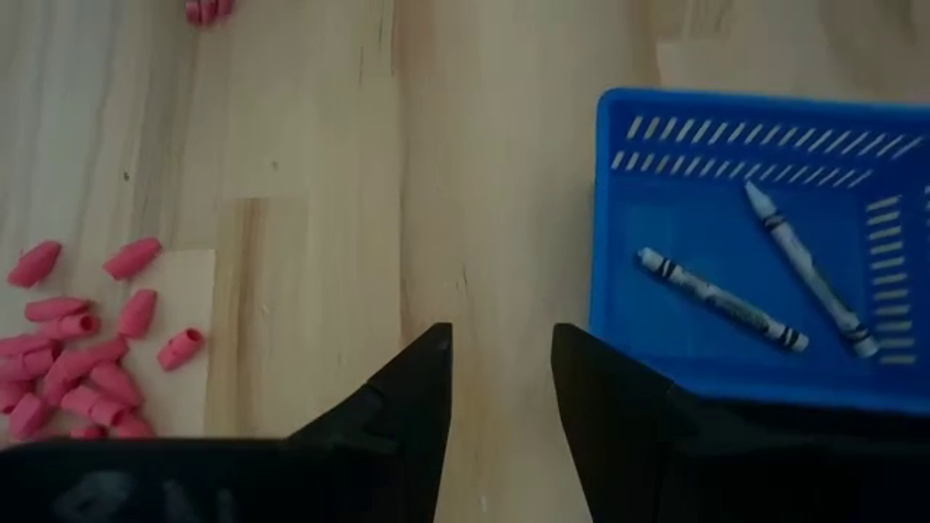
Checking: how far is the blue tray @ <756, 362> from my camera right now (mm)?
about 210 millimetres
Sideways and up-down adjustment to point the claw at the blue tray @ <756, 362> (mm)?
119 millimetres right, then 57 millimetres down
